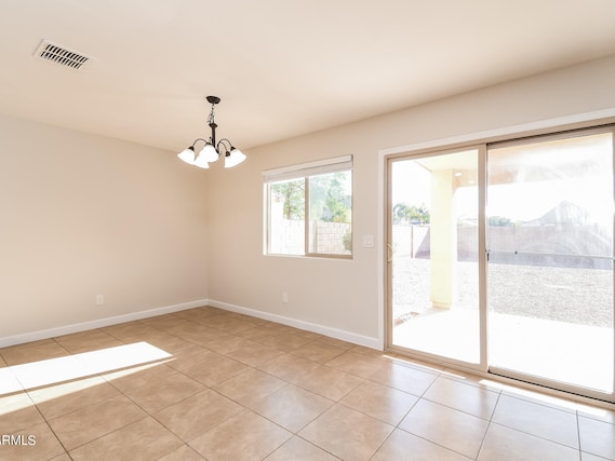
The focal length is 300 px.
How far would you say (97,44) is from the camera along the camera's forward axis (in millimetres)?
2068

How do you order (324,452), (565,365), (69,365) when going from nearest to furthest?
(324,452)
(565,365)
(69,365)

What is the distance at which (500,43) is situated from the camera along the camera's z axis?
2079mm

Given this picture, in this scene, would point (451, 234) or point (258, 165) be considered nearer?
point (451, 234)

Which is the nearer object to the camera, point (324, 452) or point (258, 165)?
point (324, 452)

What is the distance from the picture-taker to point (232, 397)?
93.1 inches

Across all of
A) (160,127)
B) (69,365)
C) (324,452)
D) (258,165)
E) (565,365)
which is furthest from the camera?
(258,165)

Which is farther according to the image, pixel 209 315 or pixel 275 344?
pixel 209 315

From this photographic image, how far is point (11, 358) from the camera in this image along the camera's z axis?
305 centimetres

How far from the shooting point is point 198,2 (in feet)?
5.62

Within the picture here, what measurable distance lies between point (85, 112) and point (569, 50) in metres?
4.43

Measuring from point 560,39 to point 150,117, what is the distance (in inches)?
147

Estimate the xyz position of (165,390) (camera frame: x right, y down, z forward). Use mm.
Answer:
(-1179, 1330, 2482)

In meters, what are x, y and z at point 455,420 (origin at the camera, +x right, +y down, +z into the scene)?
(1.03, 1.32, 2.09)

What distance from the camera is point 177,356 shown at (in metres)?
3.16

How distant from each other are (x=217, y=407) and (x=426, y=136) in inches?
120

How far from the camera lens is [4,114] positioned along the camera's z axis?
3.36m

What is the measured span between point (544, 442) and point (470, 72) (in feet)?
8.77

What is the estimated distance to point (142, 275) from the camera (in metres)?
4.53

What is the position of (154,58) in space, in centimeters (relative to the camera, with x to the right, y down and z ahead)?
(-115, -129, 224)

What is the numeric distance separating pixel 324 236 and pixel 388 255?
0.92 metres

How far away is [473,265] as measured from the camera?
9.34 feet

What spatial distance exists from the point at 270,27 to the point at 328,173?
6.80 ft
